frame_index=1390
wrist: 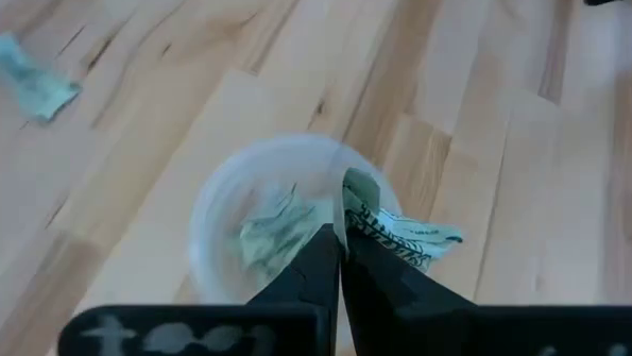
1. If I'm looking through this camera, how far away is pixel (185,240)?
Roughly 204 millimetres
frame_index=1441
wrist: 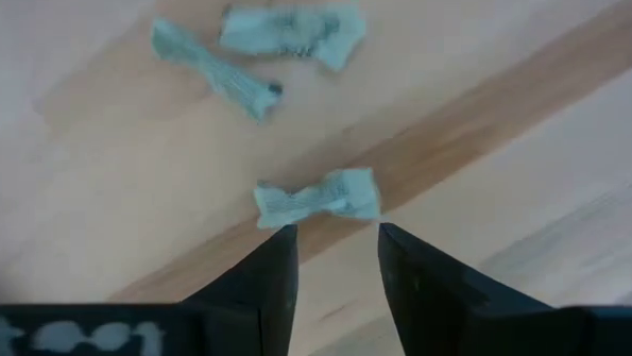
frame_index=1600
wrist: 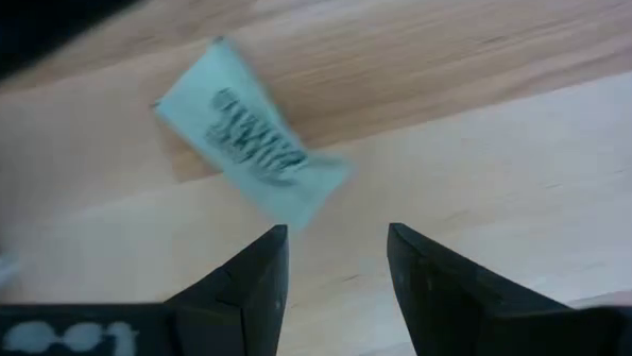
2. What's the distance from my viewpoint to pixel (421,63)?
Roughly 113 millimetres
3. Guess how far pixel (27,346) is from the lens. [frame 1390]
Roughly 171 millimetres
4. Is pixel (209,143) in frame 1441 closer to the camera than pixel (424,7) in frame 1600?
No
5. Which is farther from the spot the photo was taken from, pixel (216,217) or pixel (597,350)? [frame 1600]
Pixel (216,217)
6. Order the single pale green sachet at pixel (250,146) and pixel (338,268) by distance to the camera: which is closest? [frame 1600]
The single pale green sachet at pixel (250,146)
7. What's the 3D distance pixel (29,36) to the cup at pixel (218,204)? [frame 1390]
Roughly 190 millimetres
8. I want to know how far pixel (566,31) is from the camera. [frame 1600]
Roughly 111 millimetres
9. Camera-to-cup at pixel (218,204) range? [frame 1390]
Roughly 166 millimetres
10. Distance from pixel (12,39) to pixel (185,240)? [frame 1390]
Roughly 168 millimetres
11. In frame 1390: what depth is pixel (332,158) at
Roughly 192 millimetres
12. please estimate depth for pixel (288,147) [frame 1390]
Roughly 181 millimetres
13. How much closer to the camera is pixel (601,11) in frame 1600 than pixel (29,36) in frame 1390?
116 millimetres
